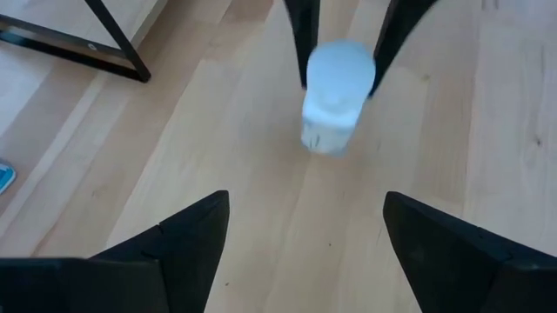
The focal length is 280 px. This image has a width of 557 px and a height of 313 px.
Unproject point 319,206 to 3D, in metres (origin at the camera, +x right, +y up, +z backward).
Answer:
(0.034, -0.041, -0.245)

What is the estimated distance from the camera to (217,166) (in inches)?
10.08

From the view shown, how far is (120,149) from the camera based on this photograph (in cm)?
26.0

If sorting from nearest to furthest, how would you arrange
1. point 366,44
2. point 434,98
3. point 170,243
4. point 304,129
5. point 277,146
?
1. point 170,243
2. point 304,129
3. point 277,146
4. point 434,98
5. point 366,44

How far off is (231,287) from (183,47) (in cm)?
24.5

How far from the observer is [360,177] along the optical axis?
25.4cm

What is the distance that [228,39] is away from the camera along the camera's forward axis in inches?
12.07

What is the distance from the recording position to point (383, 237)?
23.6 cm

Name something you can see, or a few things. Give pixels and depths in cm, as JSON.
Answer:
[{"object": "held bottle", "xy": [336, 94], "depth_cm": 15.8}]

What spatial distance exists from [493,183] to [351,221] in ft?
0.450

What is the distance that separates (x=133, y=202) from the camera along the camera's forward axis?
24.4cm

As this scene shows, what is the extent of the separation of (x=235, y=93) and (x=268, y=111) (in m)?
0.039

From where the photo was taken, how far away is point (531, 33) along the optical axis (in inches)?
12.45

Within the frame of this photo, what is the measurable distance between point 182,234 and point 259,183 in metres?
0.180

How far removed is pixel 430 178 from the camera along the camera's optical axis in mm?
255

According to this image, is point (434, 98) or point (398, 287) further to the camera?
point (434, 98)

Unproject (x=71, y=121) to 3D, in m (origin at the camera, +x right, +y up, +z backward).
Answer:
(-0.202, 0.037, -0.269)

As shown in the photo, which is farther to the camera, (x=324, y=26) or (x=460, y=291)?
(x=324, y=26)
